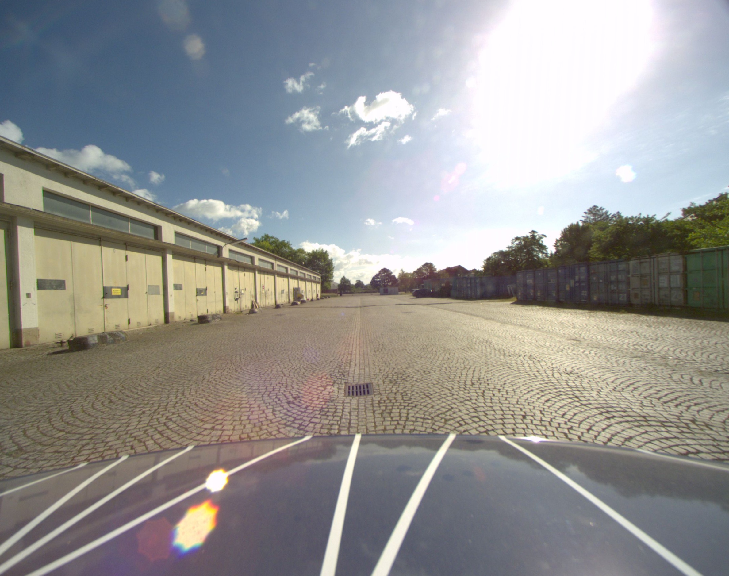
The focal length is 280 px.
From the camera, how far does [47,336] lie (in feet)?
27.5

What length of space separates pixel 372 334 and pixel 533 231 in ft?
221

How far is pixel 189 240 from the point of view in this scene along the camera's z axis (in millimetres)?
15965

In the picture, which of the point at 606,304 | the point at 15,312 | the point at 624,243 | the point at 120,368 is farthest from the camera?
the point at 624,243

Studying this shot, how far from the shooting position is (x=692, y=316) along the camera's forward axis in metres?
11.1

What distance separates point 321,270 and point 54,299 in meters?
62.8

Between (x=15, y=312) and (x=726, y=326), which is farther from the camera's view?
(x=726, y=326)

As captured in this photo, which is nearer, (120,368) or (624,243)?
(120,368)

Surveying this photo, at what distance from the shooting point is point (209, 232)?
1732 centimetres

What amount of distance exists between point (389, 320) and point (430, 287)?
41404mm

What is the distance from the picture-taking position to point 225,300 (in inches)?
773

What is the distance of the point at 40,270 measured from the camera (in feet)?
27.3

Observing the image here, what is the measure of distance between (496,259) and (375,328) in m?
64.2

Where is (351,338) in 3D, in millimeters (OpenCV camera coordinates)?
(-494, 1808, 9896)

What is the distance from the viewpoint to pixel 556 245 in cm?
5371

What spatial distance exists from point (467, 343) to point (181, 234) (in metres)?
15.2

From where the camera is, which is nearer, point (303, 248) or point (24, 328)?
point (24, 328)

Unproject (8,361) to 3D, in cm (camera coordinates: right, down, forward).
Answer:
(-900, 186, 679)

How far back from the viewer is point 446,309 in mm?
20776

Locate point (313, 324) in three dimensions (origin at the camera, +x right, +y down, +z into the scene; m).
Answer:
(-2.50, 1.81, 13.46)

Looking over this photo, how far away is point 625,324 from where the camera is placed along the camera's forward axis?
10326mm

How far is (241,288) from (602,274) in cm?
2452

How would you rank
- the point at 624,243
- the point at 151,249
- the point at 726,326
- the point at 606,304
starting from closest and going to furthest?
the point at 726,326 → the point at 151,249 → the point at 606,304 → the point at 624,243
